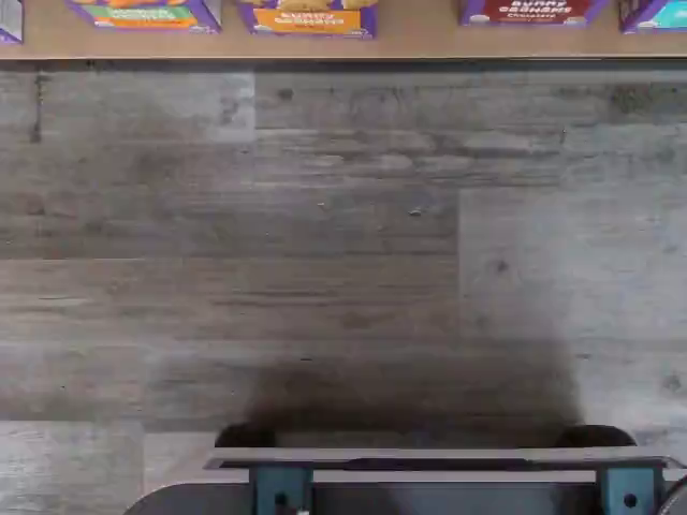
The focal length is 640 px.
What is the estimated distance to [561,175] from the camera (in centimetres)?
78.5

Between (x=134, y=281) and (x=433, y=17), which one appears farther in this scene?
(x=134, y=281)

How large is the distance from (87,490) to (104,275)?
0.268 m

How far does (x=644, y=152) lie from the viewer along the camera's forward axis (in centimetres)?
78.3

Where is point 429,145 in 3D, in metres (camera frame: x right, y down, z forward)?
(0.094, -0.151, 0.789)

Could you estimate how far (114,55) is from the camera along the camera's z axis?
72.6cm

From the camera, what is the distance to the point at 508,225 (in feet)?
2.585

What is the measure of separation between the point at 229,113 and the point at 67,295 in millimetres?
301

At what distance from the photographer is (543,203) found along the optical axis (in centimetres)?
78.6

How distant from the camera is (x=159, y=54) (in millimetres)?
725

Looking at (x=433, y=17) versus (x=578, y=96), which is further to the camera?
(x=578, y=96)

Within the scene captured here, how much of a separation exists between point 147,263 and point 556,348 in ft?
1.679

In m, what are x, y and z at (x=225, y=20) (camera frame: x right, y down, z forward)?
(-0.140, -0.274, 0.719)

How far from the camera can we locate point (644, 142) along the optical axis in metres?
0.783

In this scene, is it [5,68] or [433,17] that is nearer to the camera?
[433,17]

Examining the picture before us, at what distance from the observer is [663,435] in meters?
0.789

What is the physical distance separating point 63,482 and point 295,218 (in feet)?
1.431

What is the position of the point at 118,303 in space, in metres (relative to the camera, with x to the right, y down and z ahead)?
(-0.289, 0.042, 0.803)

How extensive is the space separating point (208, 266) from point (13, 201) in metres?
0.254

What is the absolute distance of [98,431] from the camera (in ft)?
2.647

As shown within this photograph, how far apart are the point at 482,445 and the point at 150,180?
1.708ft
